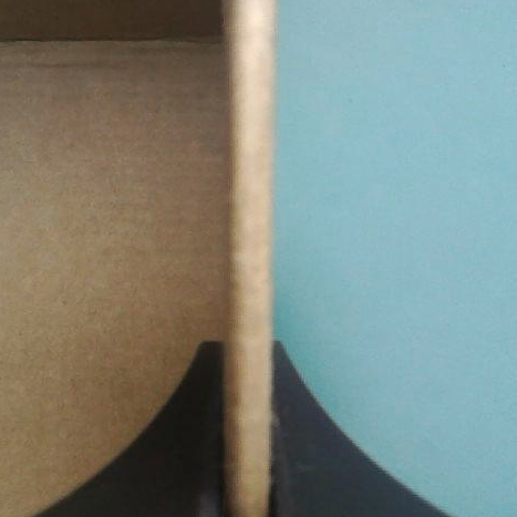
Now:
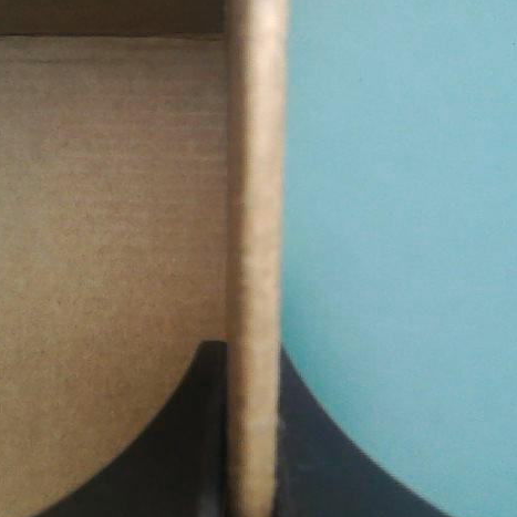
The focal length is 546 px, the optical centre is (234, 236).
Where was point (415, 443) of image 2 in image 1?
[405, 471]
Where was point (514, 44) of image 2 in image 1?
[502, 70]
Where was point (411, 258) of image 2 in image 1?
[401, 283]
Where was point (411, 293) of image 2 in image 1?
[401, 319]
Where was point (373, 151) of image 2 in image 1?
[363, 175]
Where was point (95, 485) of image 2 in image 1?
on the gripper
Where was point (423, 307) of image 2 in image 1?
[413, 333]
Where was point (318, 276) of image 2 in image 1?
[308, 301]
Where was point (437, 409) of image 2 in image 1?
[427, 436]
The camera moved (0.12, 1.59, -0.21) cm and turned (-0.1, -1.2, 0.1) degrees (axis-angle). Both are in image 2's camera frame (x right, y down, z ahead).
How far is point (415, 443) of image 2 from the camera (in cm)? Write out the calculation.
Match in image 1: (405, 471)
Lens distortion: small
With the camera's turn undone = (405, 471) rotated by (0.1, 1.2, -0.1) degrees = (418, 471)
Disparity in y = 471 - 443 = 28 px
Pixels from centre = 471 - 236 = 235 px
Depth = (focal length * move down - pixels from centre * move ahead) / disparity = (546 * 1.59 - 235 * (-0.21)) / 28 = (868.14 - (-49.35)) / 28 = 917.49 / 28 = 32.8 cm
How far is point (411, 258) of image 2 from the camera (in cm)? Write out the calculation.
Match in image 1: (401, 283)
Lens distortion: small
With the camera's turn undone = (401, 283) rotated by (0.1, 1.2, -0.1) degrees = (414, 282)
Disparity in y = 282 - 258 = 24 px
Pixels from centre = 282 - 236 = 46 px
Depth = (focal length * move down - pixels from centre * move ahead) / disparity = (546 * 1.59 - 46 * (-0.21)) / 24 = (868.14 - (-9.66)) / 24 = 877.8 / 24 = 36.6 cm
